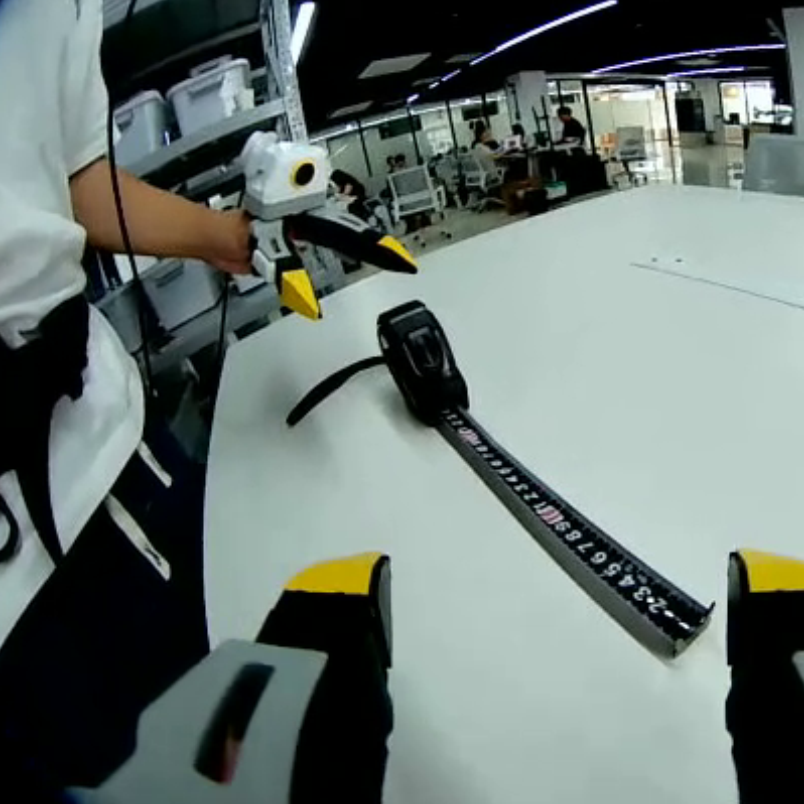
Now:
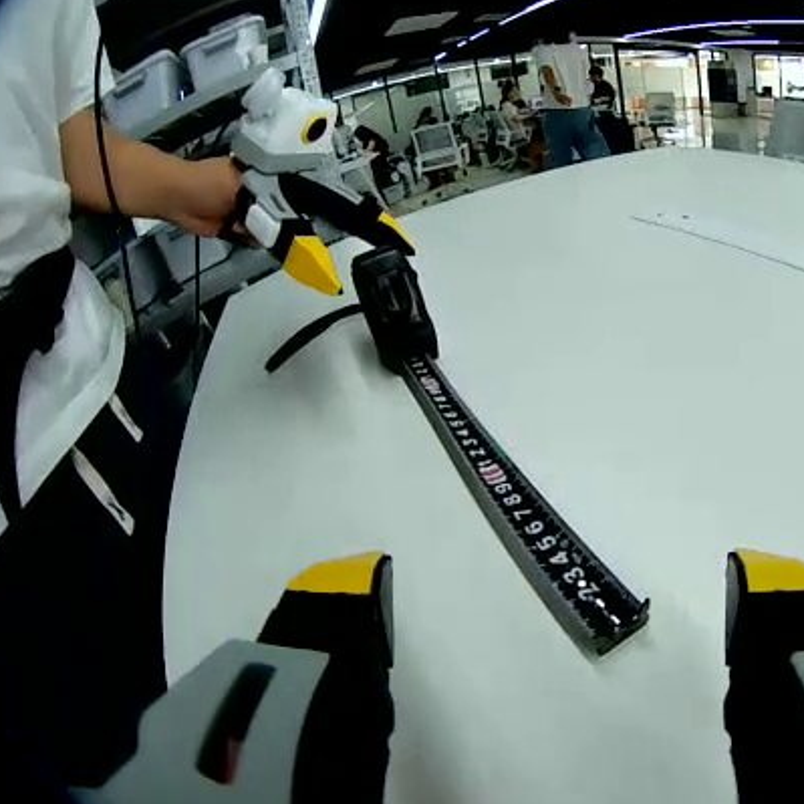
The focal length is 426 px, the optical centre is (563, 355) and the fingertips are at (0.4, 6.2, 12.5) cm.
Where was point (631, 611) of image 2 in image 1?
[697, 616]
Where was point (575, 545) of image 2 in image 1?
[639, 568]
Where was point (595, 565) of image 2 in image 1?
[660, 582]
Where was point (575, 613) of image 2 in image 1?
[650, 624]
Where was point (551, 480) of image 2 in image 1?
[602, 515]
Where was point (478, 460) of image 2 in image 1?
[533, 503]
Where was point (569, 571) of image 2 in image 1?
[637, 590]
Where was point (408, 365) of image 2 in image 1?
[443, 418]
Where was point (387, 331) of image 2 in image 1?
[419, 385]
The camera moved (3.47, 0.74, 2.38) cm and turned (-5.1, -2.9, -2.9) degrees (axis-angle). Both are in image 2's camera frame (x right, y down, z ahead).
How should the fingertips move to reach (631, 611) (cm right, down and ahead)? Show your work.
Match in image 1: (697, 616)
Lens distortion: too large to triangulate
Depth ≈ 13.2 cm
Right of the camera ≈ 2.4 cm
Down from the camera ≈ 9.2 cm
Offset = (right, down, depth) - fingertips = (2.4, 9.2, 13.2) - (0.4, 6.2, 12.5) = (2.0, 3.0, 0.7) cm
Is that point where the fingertips would close? no
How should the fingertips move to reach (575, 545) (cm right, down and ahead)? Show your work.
Match in image 1: (639, 568)
Lens distortion: too large to triangulate
Depth ≈ 16.2 cm
Right of the camera ≈ 0.5 cm
Down from the camera ≈ 7.7 cm
Offset = (right, down, depth) - fingertips = (0.5, 7.7, 16.2) - (0.4, 6.2, 12.5) = (0.1, 1.5, 3.7) cm
Is that point where the fingertips would close? no
